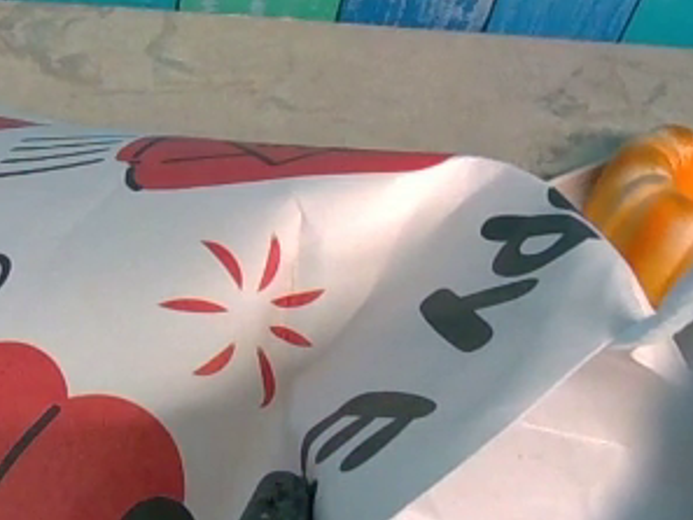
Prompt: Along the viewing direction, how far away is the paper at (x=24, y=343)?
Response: 140 mm.

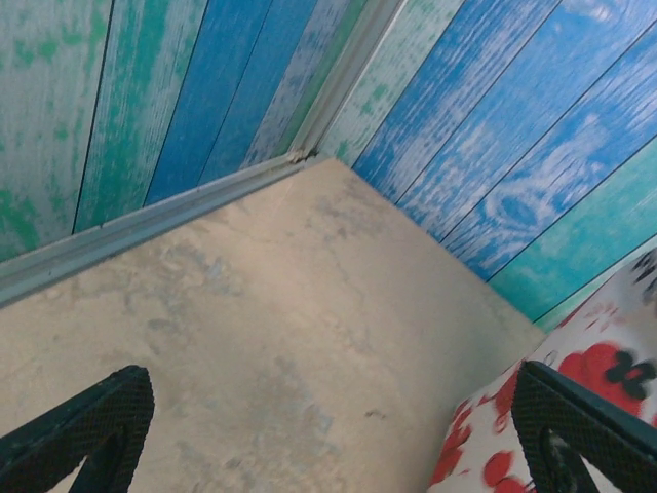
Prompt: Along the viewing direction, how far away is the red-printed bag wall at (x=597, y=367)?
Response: 226 mm.

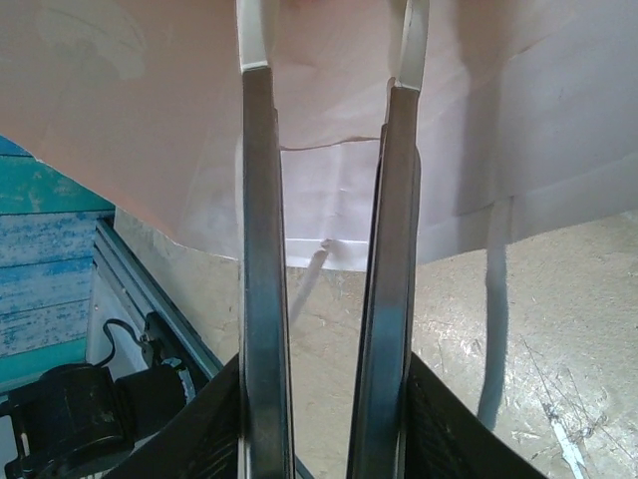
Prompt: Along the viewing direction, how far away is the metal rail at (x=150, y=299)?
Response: 476 mm.

